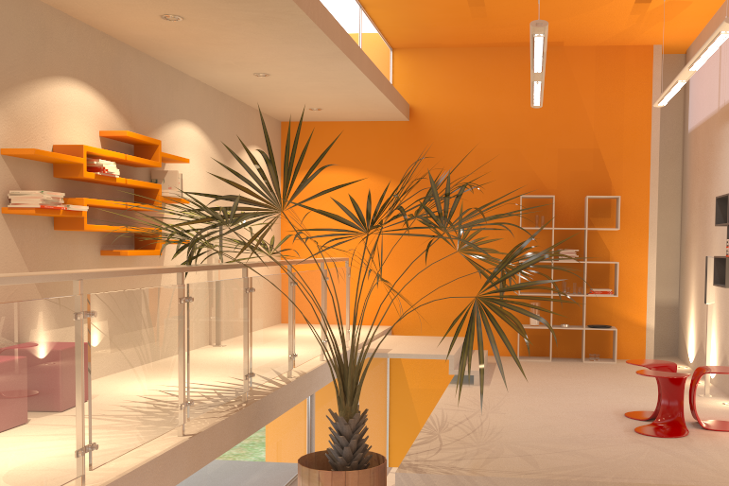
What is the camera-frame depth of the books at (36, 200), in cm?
523.6
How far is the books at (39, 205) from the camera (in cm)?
524.1
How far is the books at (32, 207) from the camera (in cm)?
524.5
